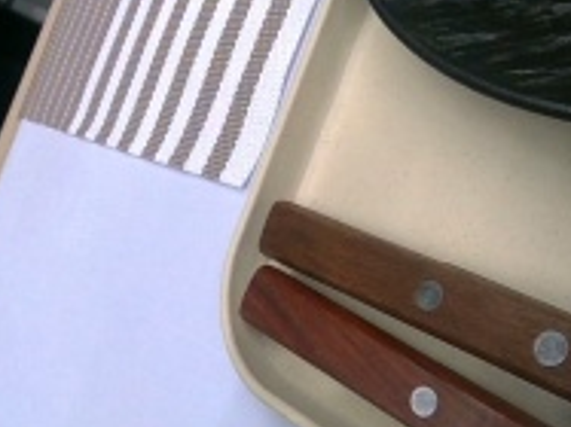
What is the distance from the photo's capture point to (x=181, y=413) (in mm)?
204

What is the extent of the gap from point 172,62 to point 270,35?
0.195ft

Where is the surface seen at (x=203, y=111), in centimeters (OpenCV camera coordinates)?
(-3.1, -3.8, 24.4)

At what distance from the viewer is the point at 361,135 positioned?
180mm

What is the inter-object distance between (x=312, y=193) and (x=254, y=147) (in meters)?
0.037

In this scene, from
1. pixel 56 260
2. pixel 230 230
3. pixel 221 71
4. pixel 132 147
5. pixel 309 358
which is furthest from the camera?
pixel 56 260

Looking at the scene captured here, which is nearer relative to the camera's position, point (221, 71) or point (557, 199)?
point (557, 199)

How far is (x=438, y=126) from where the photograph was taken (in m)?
0.164

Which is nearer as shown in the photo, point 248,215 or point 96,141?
point 248,215

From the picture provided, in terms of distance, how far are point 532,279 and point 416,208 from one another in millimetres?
34

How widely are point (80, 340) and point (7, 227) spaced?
120 millimetres

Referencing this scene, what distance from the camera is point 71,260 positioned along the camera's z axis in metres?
0.283

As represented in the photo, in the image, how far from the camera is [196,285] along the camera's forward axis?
0.216 metres

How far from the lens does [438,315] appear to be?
132 mm

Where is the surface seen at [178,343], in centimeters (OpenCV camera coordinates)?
(-3.5, 4.2, 21.4)

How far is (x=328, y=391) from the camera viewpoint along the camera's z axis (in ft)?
0.531

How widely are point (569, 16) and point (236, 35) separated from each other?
138 mm

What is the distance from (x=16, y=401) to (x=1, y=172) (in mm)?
149

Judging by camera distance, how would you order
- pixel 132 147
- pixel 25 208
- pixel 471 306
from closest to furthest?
pixel 471 306 < pixel 132 147 < pixel 25 208

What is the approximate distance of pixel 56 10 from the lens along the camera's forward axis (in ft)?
1.315

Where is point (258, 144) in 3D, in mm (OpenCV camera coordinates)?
(-9, -22, 214)

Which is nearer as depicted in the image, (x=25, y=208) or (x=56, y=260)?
(x=56, y=260)

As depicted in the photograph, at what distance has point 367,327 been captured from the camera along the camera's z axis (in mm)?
148
